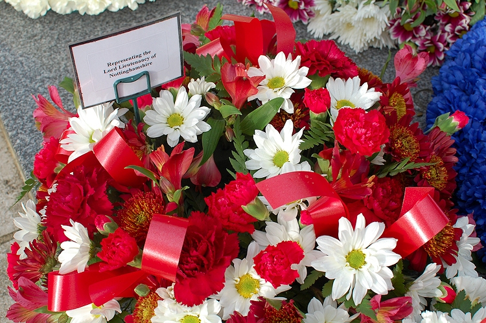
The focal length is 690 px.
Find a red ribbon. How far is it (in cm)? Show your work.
Location: (125, 276)
Edge pixels: (47, 307), (185, 236)
Apparent size = sqrt((185 - 47)^2 + (307 - 236)^2) = 155 px
True size ≈ 11.9 cm
Distance from the camera = focal length * true size / apparent size = 690 * 11.9 / 155 = 53.0 cm
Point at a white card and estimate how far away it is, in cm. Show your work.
Location: (127, 60)
Edge pixels: (74, 79), (181, 38)
Apparent size = sqrt((181 - 74)^2 + (79 - 38)^2) = 115 px
True size ≈ 9.6 cm
Distance from the camera = focal length * true size / apparent size = 690 * 9.6 / 115 = 57.6 cm
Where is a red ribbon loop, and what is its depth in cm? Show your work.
Location: (304, 190)
Edge pixels: (269, 178), (347, 217)
Apparent size = sqrt((347 - 269)^2 + (217 - 178)^2) = 87 px
True size ≈ 6.7 cm
Distance from the camera = focal length * true size / apparent size = 690 * 6.7 / 87 = 53.1 cm
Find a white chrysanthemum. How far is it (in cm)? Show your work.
Location: (358, 259)
Edge pixels: (358, 215), (358, 303)
Apparent size = 303 - 215 = 88 px
True size ≈ 6.7 cm
Distance from the camera = focal length * true size / apparent size = 690 * 6.7 / 88 = 52.5 cm
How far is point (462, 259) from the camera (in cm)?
62.1
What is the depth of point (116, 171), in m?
0.590
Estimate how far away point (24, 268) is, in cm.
58.7
